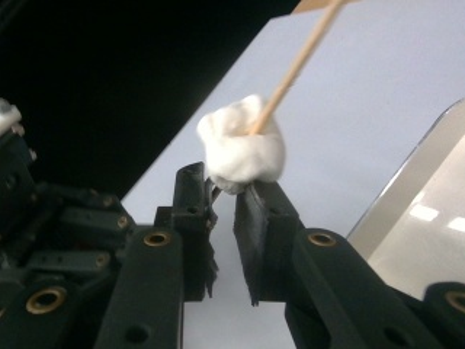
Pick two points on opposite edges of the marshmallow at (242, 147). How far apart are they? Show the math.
Physical size: about 2.4 cm
Edges: (228, 106), (253, 179)
Apparent size = sqrt((253 - 228)^2 + (179 - 106)^2) = 77 px
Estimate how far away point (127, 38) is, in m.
0.978
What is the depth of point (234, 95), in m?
0.431
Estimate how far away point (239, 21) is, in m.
1.093
